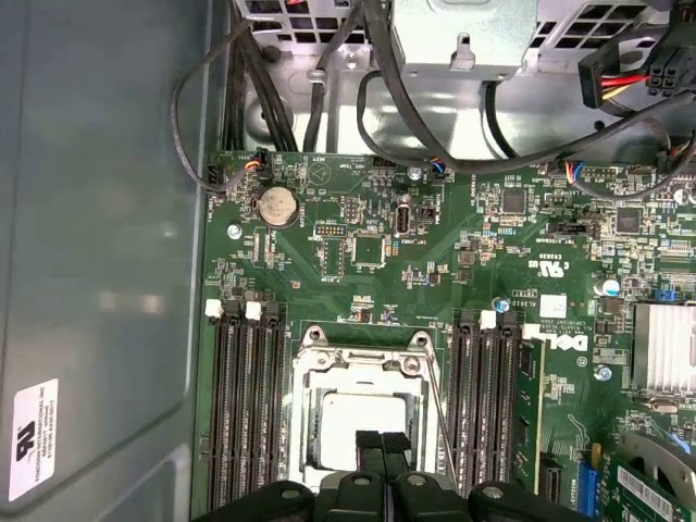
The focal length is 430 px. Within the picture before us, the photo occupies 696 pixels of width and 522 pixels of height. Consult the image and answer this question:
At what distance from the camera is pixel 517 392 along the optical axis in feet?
0.70

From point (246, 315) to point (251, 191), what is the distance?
6.6cm

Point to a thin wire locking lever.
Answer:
(440, 413)

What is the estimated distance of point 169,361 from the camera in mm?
204

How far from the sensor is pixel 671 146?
0.22 meters

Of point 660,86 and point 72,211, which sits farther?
point 660,86

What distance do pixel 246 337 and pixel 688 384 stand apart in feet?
0.72

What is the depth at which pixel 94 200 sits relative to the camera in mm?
144

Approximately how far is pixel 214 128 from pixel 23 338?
15.6 centimetres

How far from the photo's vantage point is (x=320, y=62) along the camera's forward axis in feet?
0.78

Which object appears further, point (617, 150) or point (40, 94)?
point (617, 150)

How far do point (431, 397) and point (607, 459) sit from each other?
0.277 ft

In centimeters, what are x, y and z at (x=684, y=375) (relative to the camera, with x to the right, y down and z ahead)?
(16.4, 5.3, 20.7)

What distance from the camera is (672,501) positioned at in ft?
0.52

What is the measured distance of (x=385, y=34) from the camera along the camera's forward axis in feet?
0.50

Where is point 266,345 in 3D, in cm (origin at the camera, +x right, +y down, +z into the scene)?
(-4.2, 4.1, 22.8)

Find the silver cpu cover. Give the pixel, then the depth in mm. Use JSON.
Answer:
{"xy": [364, 364], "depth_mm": 219}

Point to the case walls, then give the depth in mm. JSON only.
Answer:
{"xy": [99, 218], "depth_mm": 147}

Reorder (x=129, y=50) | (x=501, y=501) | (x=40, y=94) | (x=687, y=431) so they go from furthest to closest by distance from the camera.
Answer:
(x=687, y=431)
(x=129, y=50)
(x=40, y=94)
(x=501, y=501)

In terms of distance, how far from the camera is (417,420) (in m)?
0.22
